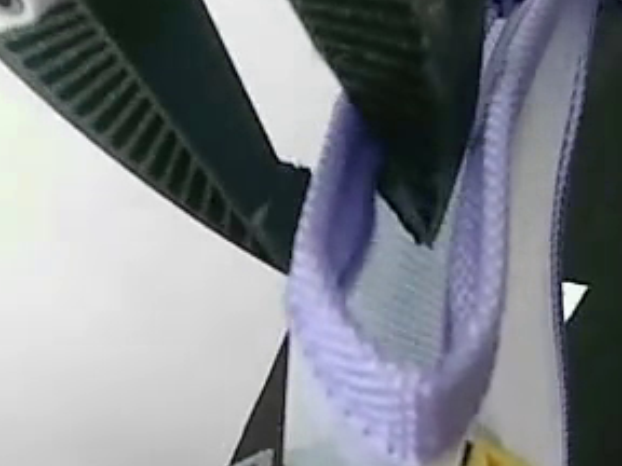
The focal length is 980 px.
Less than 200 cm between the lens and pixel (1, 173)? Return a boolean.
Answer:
true
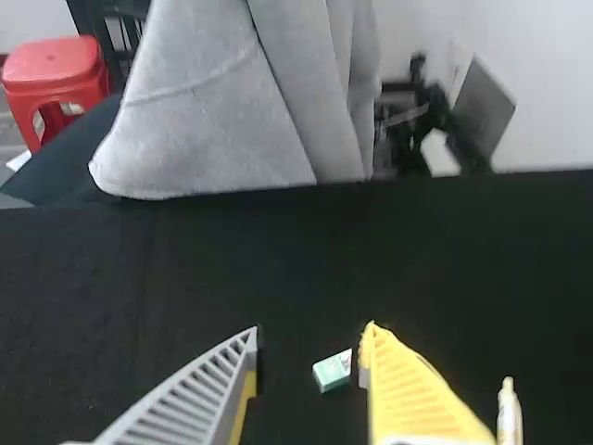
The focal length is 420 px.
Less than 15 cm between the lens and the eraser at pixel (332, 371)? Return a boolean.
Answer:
false
